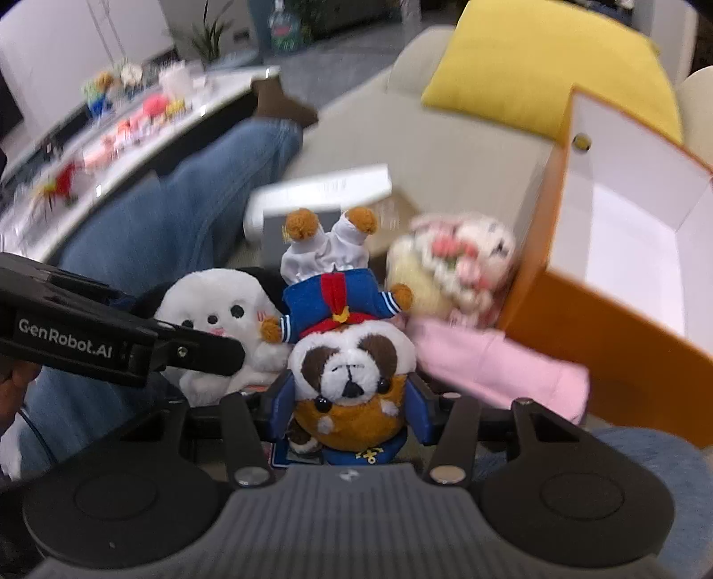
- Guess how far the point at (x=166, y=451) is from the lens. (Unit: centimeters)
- Approximately 5.9 centimeters.
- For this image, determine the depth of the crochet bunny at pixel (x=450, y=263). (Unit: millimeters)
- Approximately 205 millimeters.
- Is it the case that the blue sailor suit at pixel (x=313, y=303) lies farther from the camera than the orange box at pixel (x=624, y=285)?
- No.
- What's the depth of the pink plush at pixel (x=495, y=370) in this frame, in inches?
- Approximately 6.1 inches.
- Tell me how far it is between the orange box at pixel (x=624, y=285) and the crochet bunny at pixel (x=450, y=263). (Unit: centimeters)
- Approximately 20.4 centimeters.
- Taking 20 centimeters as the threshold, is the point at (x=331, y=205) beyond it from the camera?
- Yes.
